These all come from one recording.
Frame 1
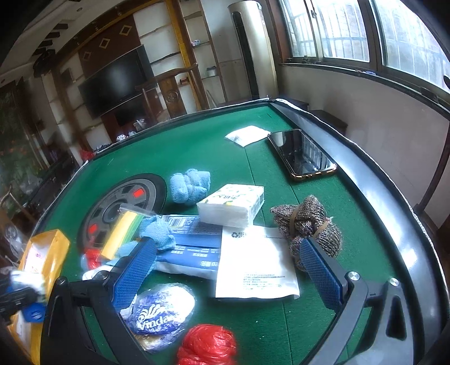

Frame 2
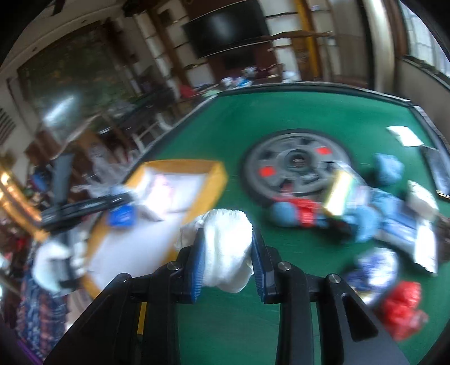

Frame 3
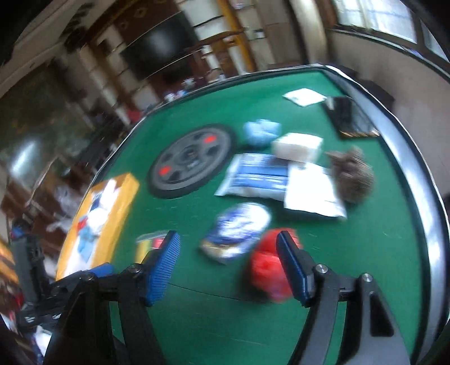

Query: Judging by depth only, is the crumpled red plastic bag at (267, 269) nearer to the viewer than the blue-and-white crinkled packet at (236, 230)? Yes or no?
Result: Yes.
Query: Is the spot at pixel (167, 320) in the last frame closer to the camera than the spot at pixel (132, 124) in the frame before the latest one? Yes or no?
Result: Yes.
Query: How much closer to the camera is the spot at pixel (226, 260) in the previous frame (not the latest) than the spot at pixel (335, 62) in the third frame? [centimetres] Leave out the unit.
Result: 112.0
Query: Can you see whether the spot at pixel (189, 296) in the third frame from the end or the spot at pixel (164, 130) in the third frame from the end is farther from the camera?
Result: spot at pixel (164, 130) in the third frame from the end
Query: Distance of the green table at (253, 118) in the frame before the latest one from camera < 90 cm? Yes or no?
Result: Yes.
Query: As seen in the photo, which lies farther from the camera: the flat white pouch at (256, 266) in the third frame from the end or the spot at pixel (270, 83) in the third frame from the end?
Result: spot at pixel (270, 83) in the third frame from the end
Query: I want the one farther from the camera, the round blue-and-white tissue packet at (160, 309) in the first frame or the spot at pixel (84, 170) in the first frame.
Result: spot at pixel (84, 170) in the first frame
